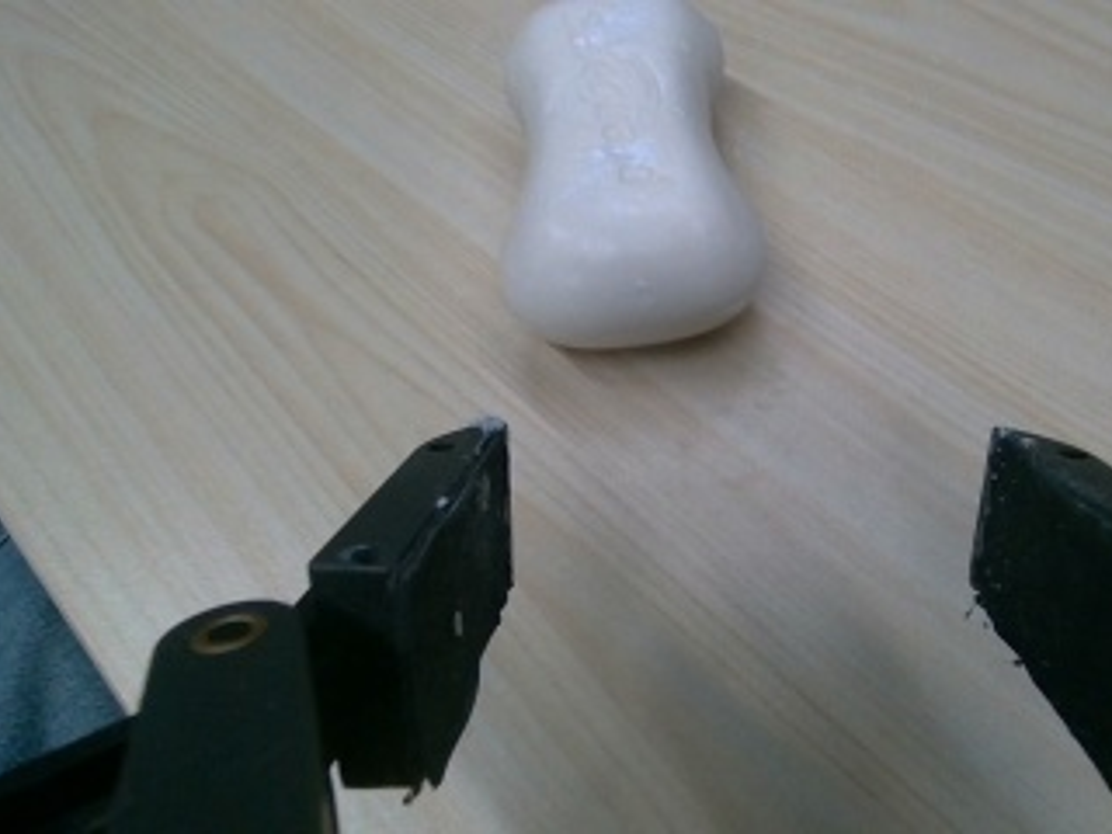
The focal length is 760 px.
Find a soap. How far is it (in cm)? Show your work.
Position in the image: (630, 185)
Opposite edges: (526, 175), (731, 175)
Apparent size = 731 − 526 = 205 px
Real size ≈ 4.0 cm
Depth = focal length × real size ÷ apparent size = 760 × 4.0 ÷ 205 = 14.8 cm
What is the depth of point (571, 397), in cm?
15.4
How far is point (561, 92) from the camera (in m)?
0.155
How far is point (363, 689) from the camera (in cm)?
6.6
